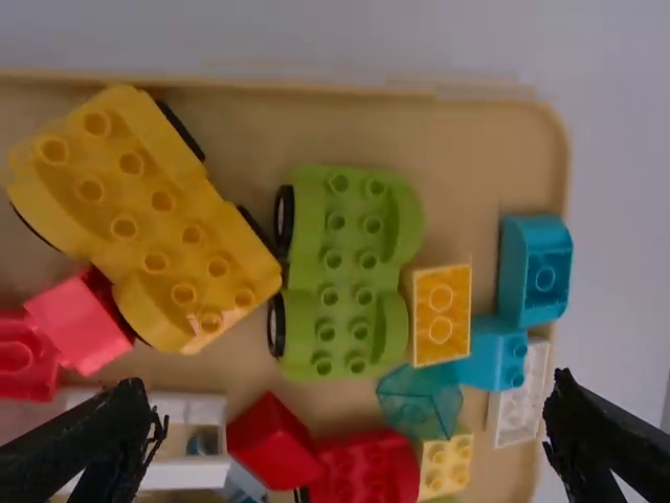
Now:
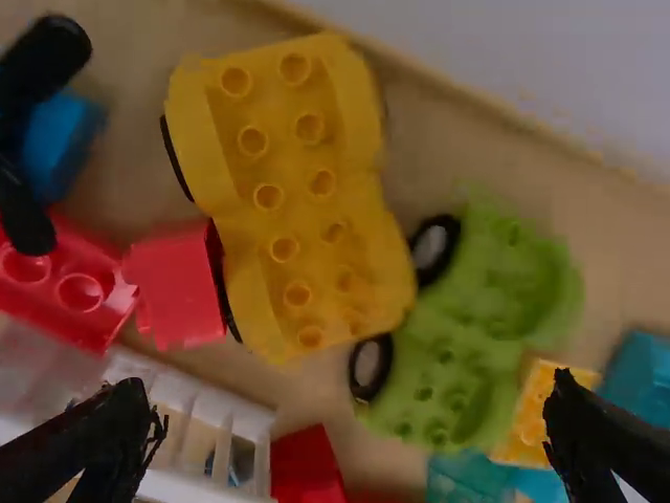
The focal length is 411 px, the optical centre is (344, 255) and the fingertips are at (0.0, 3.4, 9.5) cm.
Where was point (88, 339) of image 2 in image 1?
[36, 391]
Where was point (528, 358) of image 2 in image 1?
[406, 274]
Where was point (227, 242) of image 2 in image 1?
[110, 274]
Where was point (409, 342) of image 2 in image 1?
[297, 296]
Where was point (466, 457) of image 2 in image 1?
[401, 372]
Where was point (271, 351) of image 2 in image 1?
[181, 346]
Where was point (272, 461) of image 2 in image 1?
[237, 435]
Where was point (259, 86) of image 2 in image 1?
[75, 147]
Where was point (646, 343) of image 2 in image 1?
[514, 224]
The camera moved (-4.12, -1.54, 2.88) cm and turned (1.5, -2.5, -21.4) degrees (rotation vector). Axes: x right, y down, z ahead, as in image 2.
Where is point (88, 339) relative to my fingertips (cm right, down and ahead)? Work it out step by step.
Same point in image 1: (36, 391)
Lens distortion: small
With the camera's turn undone = (36, 391) rotated by (-1.5, 2.5, 21.4) degrees = (32, 282)
Parallax in y = 282 - 339 = -57 px
Pixels from centre = 282 - 255 = 27 px
Depth = (focal length · move down - pixels from centre · move ahead) / parallax = (411 · (-1.54) - 27 · 2.88) / (-57) = (-632.94 - 77.76) / (-57) = -710.7 / (-57) = 12.5 cm
Right of the camera = (x - centre x) · depth / focal length = (88 - 344) · 12.5 / 411 = -7.8 cm
Down from the camera = (y - centre y) · depth / focal length = (339 - 255) · 12.5 / 411 = 2.6 cm
From the fingertips = (right, down, depth) - fingertips = (-7.8, 2.6, 12.5) - (0.0, 3.4, 9.5) = (-7.8, -0.8, 3.0) cm
Between the fingers? no
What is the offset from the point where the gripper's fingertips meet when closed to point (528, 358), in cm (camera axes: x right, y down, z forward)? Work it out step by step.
Same point in image 1: (406, 274)
Lens distortion: small
With the camera's turn undone = (406, 274) rotated by (-1.5, 2.5, 21.4) degrees = (411, 310)
Parallax in x = 411 - 528 = -117 px
Pixels from centre = 411 - 344 = 67 px
Depth = (focal length · move right - pixels from centre · move ahead) / parallax = (411 · (-4.12) - 67 · 2.88) / (-117) = (-1693.32 - 192.96) / (-117) = -1886.28 / (-117) = 16.1 cm
Right of the camera = (x - centre x) · depth / focal length = (528 - 344) · 16.1 / 411 = 7.2 cm
Down from the camera = (y - centre y) · depth / focal length = (358 - 255) · 16.1 / 411 = 4.0 cm
From the fingertips = (right, down, depth) - fingertips = (7.2, 4.0, 16.1) - (0.0, 3.4, 9.5) = (7.2, 0.6, 6.6) cm
Between the fingers? no
